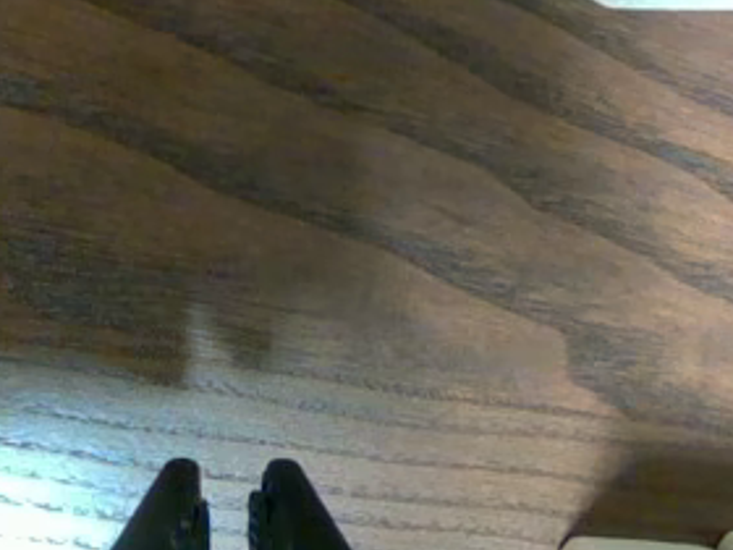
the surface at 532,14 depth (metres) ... 0.11
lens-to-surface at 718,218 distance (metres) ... 0.13
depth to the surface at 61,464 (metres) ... 0.11
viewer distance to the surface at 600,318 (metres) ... 0.13
